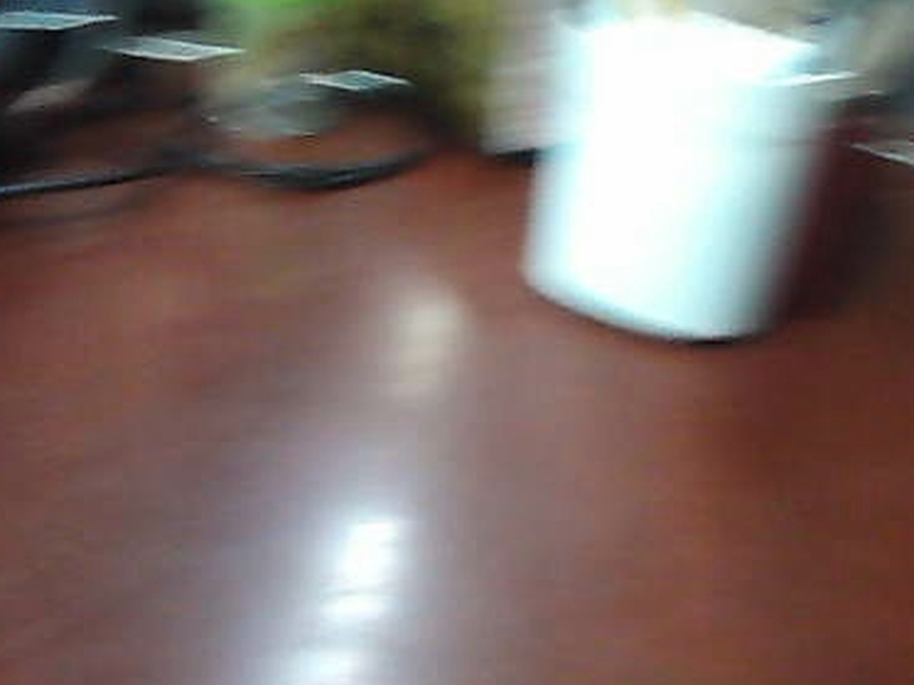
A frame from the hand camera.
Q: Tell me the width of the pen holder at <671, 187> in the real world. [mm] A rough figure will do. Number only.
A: 88
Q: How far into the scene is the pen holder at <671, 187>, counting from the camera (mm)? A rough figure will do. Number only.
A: 371
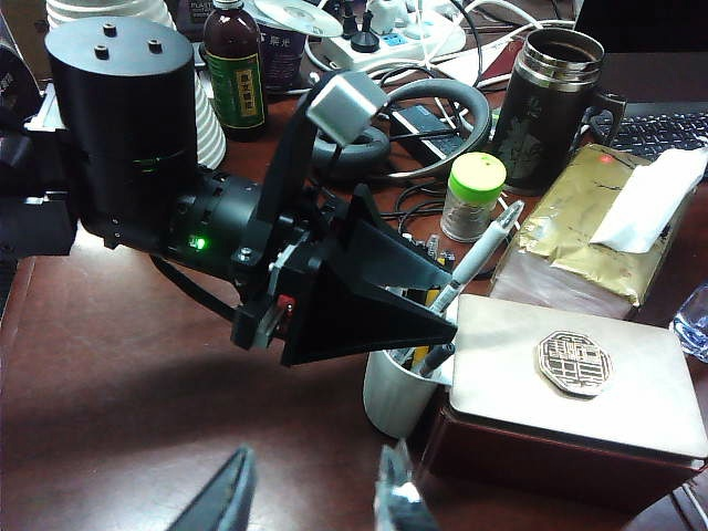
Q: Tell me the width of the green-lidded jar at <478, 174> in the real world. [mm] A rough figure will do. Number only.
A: 45
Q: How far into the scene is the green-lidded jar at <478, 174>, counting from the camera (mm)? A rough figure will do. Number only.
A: 466
